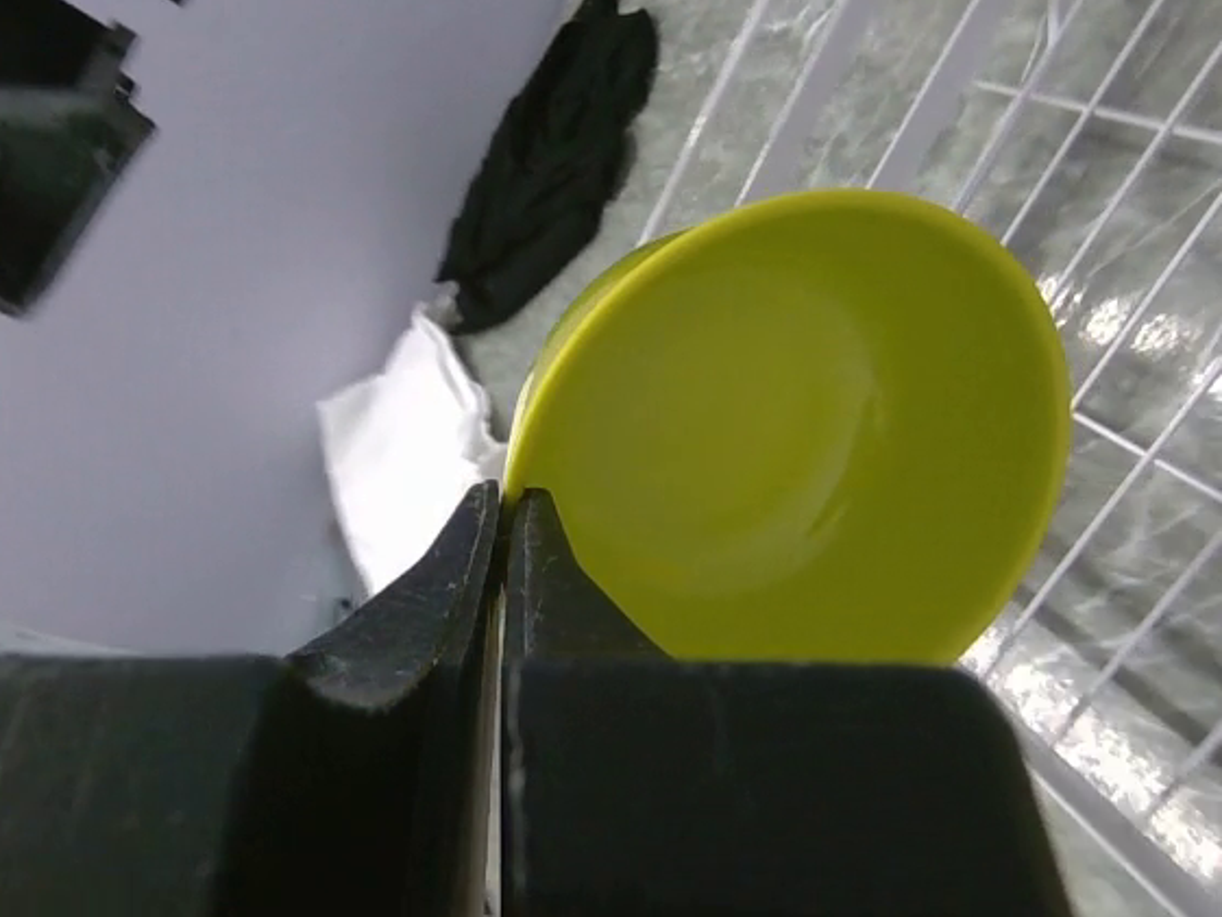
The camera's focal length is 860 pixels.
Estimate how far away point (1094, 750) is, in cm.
27.2
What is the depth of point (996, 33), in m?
0.35
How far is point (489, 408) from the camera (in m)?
0.67
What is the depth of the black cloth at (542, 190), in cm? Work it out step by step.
Physical size: about 27.1 cm
Edge pixels: (472, 331), (631, 14)
Apparent size = sqrt((631 - 472)^2 + (331 - 14)^2) = 355 px
Distance from the camera = focal length * physical size / apparent size = 860 * 27.1 / 355 = 65.7 cm
